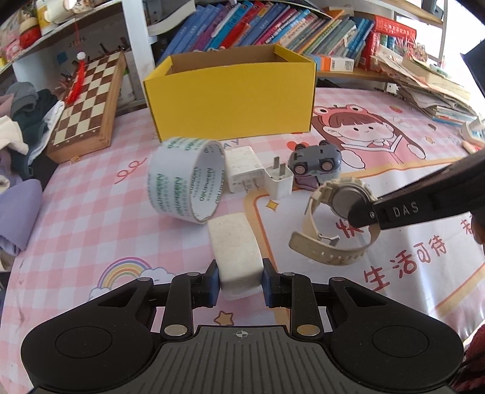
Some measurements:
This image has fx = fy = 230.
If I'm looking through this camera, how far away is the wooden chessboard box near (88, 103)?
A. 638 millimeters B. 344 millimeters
B.
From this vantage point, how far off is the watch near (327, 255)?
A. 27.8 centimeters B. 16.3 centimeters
B.
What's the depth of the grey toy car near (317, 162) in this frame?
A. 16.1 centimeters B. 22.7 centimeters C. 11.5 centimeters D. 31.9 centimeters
B.
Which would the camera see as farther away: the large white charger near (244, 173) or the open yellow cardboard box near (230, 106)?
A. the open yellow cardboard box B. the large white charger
A.
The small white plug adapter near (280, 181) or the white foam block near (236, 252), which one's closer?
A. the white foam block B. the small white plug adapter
A.
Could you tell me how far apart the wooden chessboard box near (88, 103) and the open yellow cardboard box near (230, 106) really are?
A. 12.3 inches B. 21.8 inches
A.
